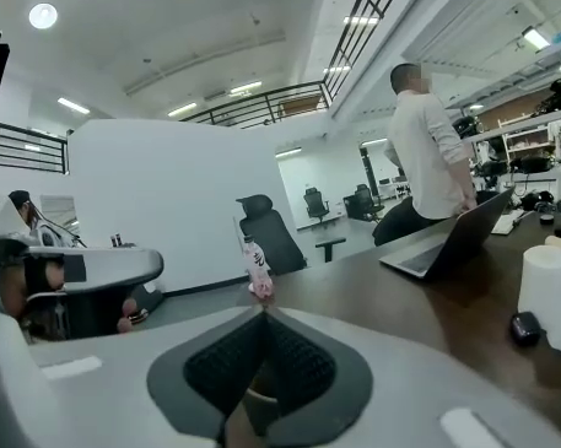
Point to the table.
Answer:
(470, 317)

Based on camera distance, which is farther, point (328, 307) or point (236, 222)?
point (236, 222)

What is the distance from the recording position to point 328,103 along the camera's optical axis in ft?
13.084

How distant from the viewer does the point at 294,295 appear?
1.866 ft

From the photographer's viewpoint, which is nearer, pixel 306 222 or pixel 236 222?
pixel 236 222

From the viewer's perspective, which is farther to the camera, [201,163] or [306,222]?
[306,222]

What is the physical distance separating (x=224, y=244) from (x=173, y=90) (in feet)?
20.097

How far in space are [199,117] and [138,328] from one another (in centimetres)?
459.4

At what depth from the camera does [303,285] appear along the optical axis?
620 millimetres

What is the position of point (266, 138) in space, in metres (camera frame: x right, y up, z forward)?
(-0.188, 1.240, 2.509)

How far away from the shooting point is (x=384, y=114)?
13.467 ft

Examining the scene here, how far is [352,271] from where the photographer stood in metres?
0.608

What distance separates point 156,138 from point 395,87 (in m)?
3.026

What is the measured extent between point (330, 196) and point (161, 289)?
449.1 cm

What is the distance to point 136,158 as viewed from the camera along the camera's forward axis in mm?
2329

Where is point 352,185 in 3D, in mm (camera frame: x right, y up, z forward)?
(2079, 1076, 5074)

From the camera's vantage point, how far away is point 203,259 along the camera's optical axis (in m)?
2.549

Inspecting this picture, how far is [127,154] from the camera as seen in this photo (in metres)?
2.306
